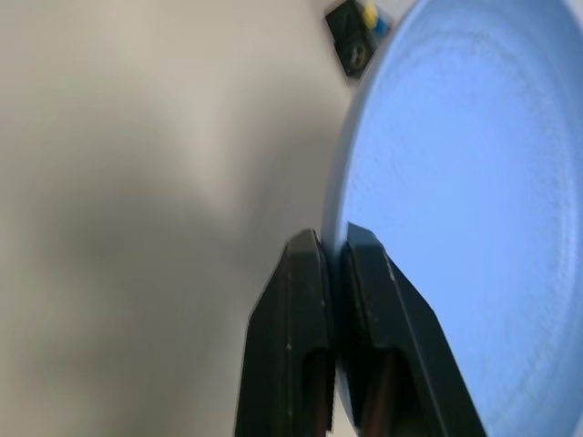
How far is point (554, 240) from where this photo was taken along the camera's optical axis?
0.603ft

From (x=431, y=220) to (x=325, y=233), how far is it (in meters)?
0.070

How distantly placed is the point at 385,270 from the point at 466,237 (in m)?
0.094

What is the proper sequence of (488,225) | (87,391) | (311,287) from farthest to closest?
1. (488,225)
2. (87,391)
3. (311,287)

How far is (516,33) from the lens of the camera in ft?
0.488

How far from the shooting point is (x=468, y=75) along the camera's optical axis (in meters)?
0.144

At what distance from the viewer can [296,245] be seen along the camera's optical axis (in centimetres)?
7.7

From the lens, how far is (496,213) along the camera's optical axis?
161 mm

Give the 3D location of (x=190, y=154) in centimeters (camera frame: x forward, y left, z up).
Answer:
(18.6, 5.0, 3.3)

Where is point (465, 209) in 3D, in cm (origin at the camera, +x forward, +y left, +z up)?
(14.7, -7.4, 0.3)

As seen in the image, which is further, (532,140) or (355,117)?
(532,140)

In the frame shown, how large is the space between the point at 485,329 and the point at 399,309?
11.6 centimetres

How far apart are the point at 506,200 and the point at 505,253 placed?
0.081 ft

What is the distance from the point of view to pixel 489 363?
15.4 cm

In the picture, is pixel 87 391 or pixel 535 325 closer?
pixel 87 391

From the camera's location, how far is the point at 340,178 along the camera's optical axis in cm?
8.2

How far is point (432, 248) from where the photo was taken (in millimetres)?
135

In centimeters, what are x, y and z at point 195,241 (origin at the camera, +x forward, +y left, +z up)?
(16.9, 4.3, -1.1)

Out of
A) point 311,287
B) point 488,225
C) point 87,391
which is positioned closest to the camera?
point 311,287

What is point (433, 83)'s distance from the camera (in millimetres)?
131

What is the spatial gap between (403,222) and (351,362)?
7.0cm

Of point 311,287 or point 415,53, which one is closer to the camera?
point 311,287

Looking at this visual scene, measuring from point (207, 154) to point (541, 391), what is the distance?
0.651ft
